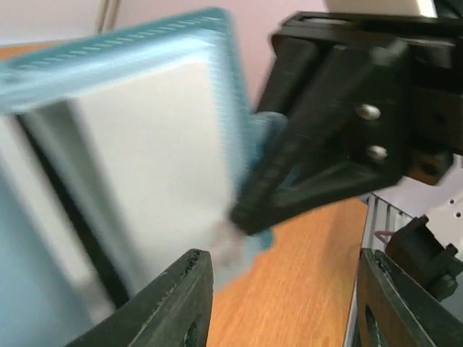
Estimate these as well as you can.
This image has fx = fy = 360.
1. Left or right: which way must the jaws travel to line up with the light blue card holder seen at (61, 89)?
left
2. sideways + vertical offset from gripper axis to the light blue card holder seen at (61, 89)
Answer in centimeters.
5.0 centimeters left, 4.8 centimeters up
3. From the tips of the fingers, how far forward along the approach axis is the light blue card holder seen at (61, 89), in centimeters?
0.6 centimeters
